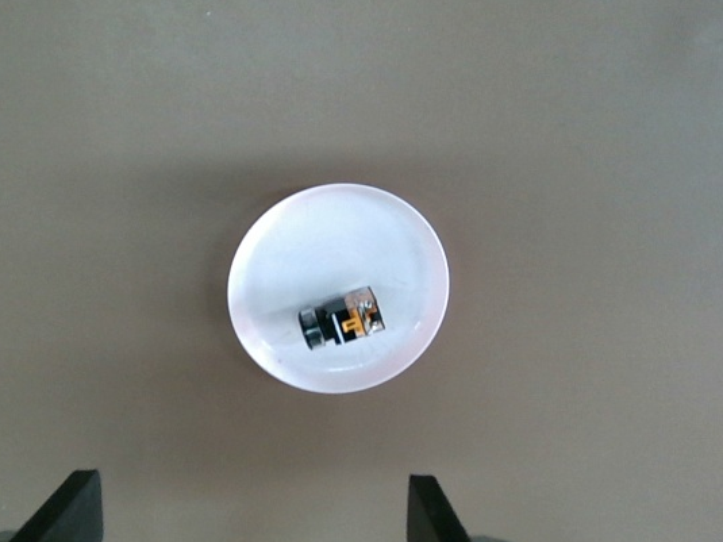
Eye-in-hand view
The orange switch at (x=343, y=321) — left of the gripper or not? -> no
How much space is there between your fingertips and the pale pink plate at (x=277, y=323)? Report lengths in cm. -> 29.8
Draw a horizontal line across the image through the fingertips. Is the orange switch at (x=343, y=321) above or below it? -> above
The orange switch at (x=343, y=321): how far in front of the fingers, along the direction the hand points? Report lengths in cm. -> 26.5
